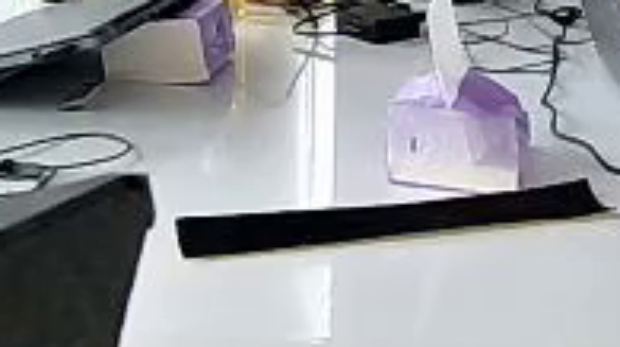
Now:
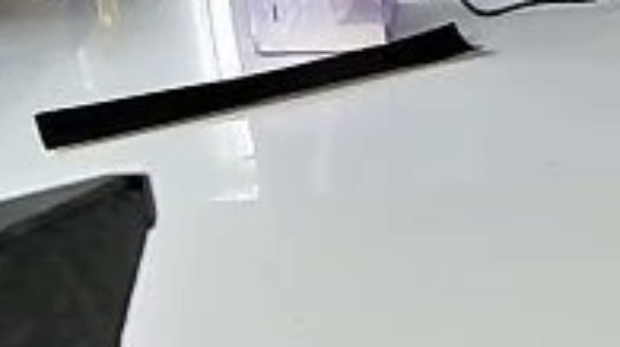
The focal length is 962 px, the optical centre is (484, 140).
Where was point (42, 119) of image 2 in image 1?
[182, 224]
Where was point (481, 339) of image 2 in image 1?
out of view
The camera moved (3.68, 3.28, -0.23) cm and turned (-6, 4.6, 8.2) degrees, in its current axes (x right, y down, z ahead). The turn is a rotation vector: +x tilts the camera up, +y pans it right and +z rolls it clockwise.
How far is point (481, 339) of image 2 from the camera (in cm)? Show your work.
In image 1: out of view, so can't triangulate
Depth by eye ≈ 37.2 cm
